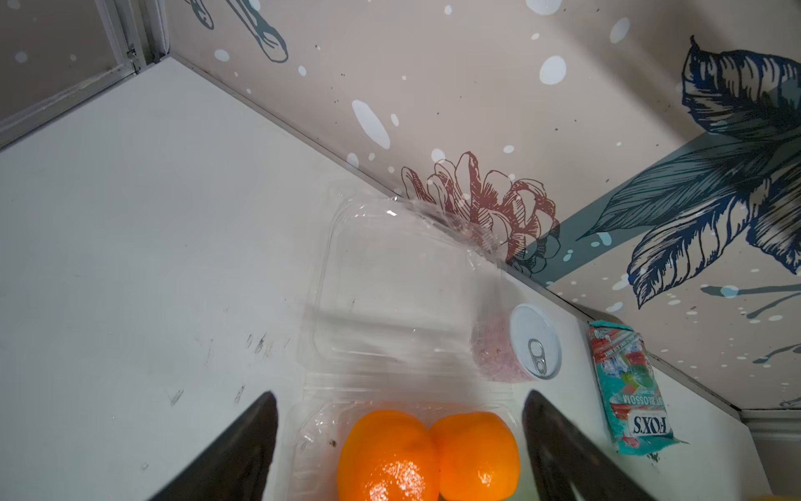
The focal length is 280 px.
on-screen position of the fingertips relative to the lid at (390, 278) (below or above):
below
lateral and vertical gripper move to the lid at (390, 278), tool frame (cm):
left: 1 and down: 9
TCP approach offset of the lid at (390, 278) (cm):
21
